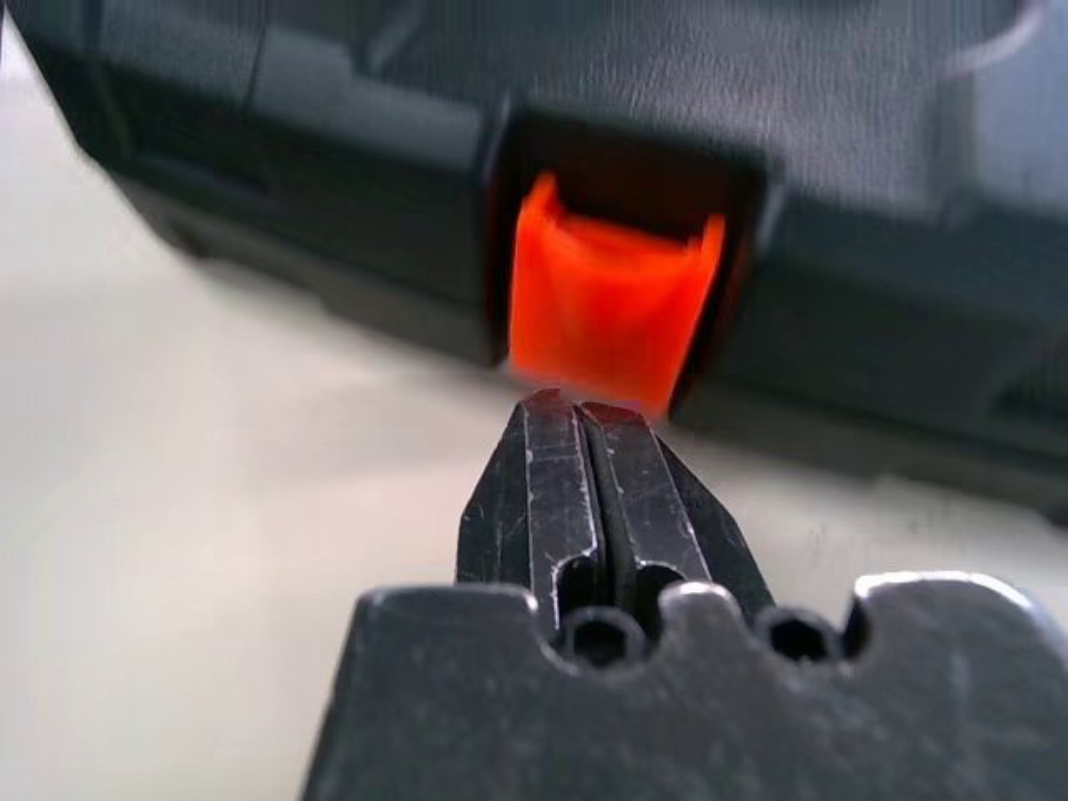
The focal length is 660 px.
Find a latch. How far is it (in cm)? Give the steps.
Position in the image: (608, 302)
Edge pixels: (511, 275), (697, 319)
Size in the image = √((697 - 511)² + (319 - 275)²) = 191 px
Actual size ≈ 2.7 cm
Distance from the camera = focal length · actual size / size in the image = 660 · 2.7 / 191 = 9.3 cm
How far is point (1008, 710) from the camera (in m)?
0.046
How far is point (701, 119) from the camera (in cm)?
7.9
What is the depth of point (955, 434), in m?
0.096
